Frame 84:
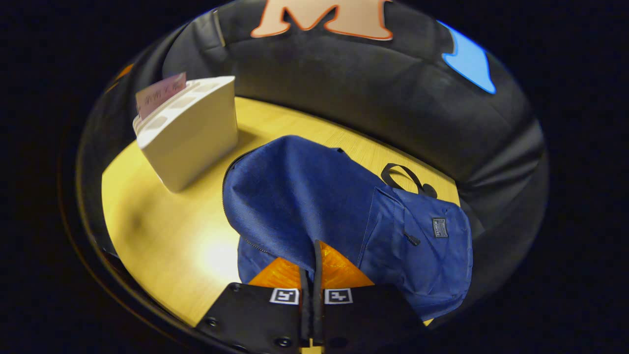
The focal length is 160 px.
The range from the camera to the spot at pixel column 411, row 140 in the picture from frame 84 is 0.374 m.
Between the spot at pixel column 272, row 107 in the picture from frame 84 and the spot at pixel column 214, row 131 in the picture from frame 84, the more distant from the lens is the spot at pixel column 272, row 107 in the picture from frame 84.
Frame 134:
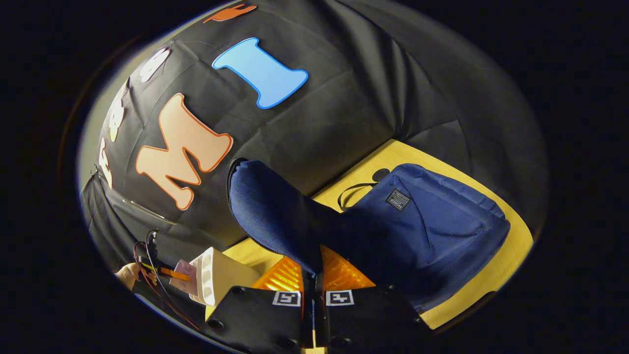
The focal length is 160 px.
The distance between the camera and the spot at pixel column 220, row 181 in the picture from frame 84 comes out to 0.264 m.
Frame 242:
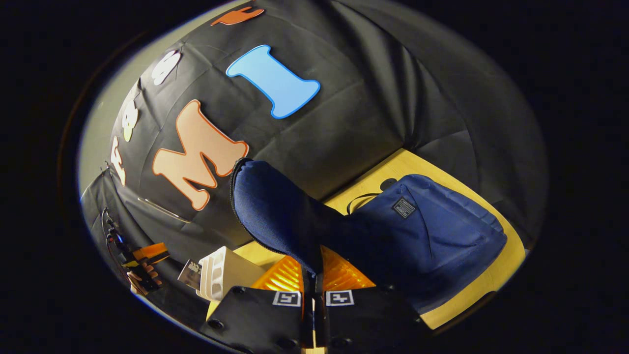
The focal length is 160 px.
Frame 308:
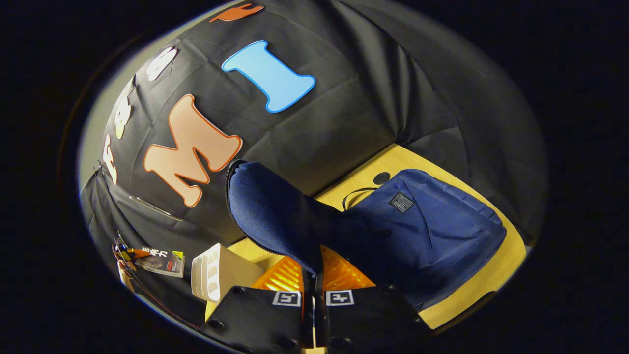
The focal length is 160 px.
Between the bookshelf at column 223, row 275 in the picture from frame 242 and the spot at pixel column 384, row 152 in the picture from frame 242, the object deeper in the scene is the spot at pixel column 384, row 152 in the picture from frame 242.
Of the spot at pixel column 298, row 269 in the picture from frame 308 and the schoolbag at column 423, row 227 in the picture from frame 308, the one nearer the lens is the spot at pixel column 298, row 269 in the picture from frame 308.
